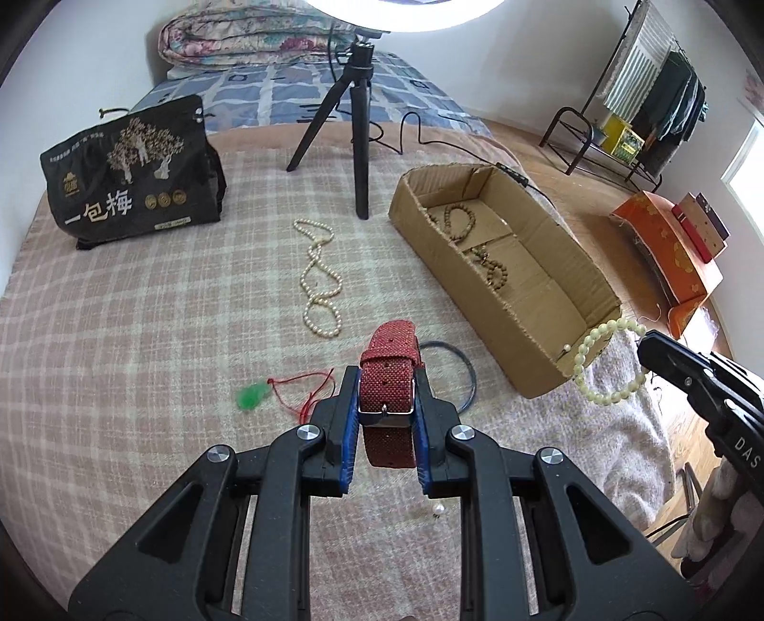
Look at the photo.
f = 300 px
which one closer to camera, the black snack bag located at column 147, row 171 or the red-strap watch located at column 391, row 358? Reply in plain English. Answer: Of the black snack bag located at column 147, row 171 and the red-strap watch located at column 391, row 358, nearest the camera position is the red-strap watch.
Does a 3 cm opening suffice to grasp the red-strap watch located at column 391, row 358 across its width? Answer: Yes
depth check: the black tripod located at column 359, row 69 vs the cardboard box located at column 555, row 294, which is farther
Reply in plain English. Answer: In this photo, of the black tripod located at column 359, row 69 and the cardboard box located at column 555, row 294, the more distant one is the cardboard box.
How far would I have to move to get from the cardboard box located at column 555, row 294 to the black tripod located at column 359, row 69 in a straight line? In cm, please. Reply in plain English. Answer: Taking depth into account, the cardboard box located at column 555, row 294 and the black tripod located at column 359, row 69 are 34 cm apart.
